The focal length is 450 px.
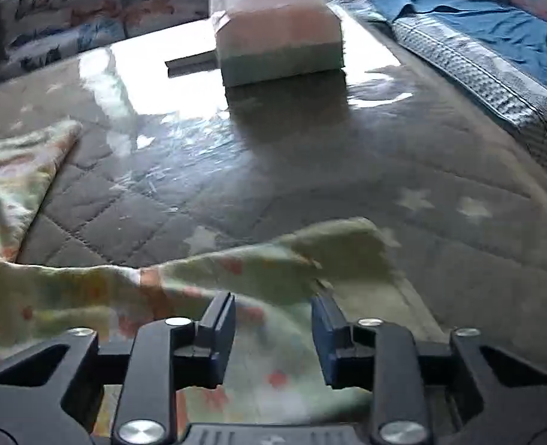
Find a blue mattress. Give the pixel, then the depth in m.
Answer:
(530, 50), 1.036 m

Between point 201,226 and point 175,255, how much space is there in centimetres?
2.5

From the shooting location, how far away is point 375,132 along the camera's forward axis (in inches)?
11.99

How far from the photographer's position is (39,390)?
0.207ft

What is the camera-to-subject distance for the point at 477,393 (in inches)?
2.57

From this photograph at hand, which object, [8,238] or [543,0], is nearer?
[8,238]

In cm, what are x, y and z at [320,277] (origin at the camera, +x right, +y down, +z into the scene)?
(2.3, 2.7, 21.4)

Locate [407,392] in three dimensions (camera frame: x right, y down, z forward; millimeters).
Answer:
(22, 29, 68)

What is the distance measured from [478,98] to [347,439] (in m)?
1.104

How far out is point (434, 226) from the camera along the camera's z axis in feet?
0.753

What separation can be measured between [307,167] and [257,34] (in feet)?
0.493

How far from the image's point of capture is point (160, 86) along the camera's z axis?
0.421 metres

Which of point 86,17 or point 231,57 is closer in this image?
point 231,57

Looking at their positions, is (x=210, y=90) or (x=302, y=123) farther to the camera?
(x=210, y=90)

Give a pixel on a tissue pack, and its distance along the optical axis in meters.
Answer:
[278, 44], 0.359 meters

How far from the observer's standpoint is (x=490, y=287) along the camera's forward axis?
7.63 inches

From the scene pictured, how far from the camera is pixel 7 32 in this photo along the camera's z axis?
156.5 centimetres

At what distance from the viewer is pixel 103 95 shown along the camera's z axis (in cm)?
43.2

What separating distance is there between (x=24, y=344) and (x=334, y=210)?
0.618 feet
